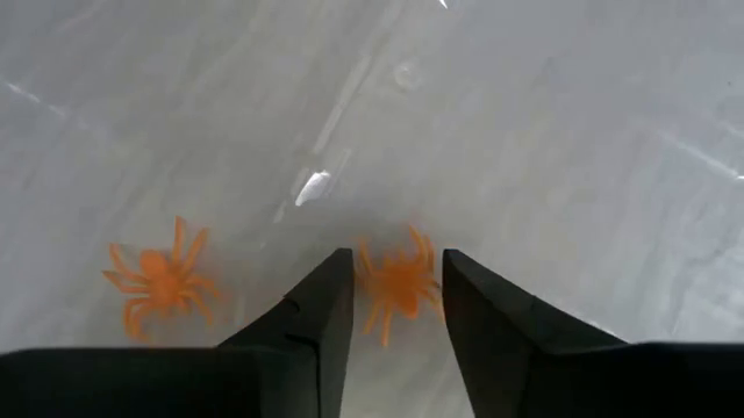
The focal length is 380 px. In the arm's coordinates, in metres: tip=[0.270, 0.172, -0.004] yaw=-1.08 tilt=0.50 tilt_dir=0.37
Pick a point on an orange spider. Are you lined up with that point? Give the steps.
Orange spider: at (398, 285)
Spot straight below the gripper: (404, 271)
Gap right in the image ≈ -0.002 m
Gap up in the image ≈ -0.004 m
Image right, in the arm's axes = (cos(yaw), sin(yaw)) = (cos(-1.08), sin(-1.08)) = (0.471, -0.882)
Image up, in the arm's axes = (-sin(yaw), cos(yaw)) = (0.882, 0.471)
Move = gap right * image right + gap up * image up = -0.002 * (0.471, -0.882) + (-0.004) * (0.882, 0.471) = (-0.004, 0.000) m
New position = tip + move = (0.270, 0.172) + (-0.004, 0.000) = (0.266, 0.172) m
Distance to move = sqrt((-0.004)^2 + 0.000^2) = 0.004 m
Lined up (within 0.02 m)? 0.004 < 0.02, so yes
